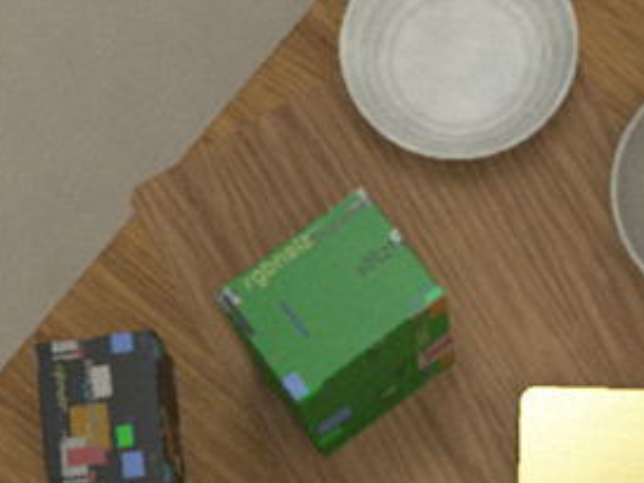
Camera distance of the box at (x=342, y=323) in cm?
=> Somewhere near 125 cm.
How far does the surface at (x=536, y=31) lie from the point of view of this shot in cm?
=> Maybe 144 cm.
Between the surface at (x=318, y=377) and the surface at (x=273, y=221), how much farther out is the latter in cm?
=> 20 cm, approximately.
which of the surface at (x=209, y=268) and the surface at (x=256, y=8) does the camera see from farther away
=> That would be the surface at (x=256, y=8).
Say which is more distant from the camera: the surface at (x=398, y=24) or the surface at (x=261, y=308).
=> The surface at (x=398, y=24) is further.
